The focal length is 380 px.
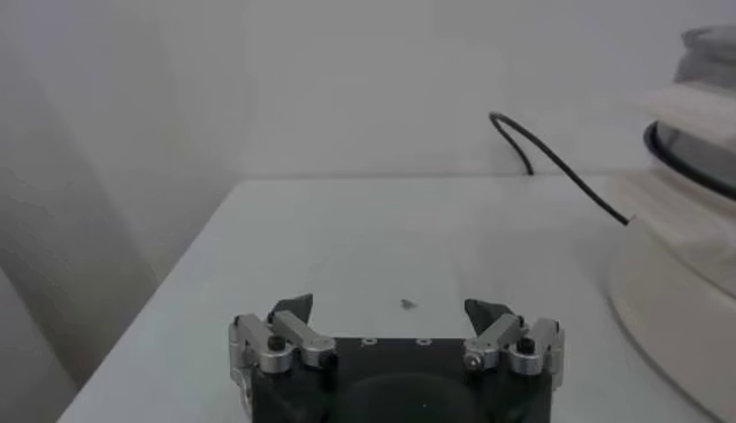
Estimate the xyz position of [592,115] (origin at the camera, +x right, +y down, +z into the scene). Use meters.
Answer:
(0.324, -0.142, 0.545)

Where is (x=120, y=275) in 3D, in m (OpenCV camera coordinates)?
(-0.448, 0.111, 0.673)

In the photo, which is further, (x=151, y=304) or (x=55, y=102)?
(x=55, y=102)

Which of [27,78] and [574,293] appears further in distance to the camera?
[27,78]

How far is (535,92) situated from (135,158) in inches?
23.32

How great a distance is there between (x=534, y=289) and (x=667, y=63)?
393mm

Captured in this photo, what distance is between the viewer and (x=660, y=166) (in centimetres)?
26.0

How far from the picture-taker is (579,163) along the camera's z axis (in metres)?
0.586

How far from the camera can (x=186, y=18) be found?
1.553ft

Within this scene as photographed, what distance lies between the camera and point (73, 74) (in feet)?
1.654

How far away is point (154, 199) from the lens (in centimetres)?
59.9

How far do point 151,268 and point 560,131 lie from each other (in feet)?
2.337

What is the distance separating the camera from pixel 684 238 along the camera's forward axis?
0.696 ft

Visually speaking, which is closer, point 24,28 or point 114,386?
point 114,386

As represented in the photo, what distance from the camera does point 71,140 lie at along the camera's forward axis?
55.1 centimetres

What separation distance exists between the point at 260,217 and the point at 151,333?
0.655 feet

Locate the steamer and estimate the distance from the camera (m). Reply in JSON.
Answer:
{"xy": [689, 217], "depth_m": 0.221}

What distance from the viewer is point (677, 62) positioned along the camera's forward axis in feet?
1.655
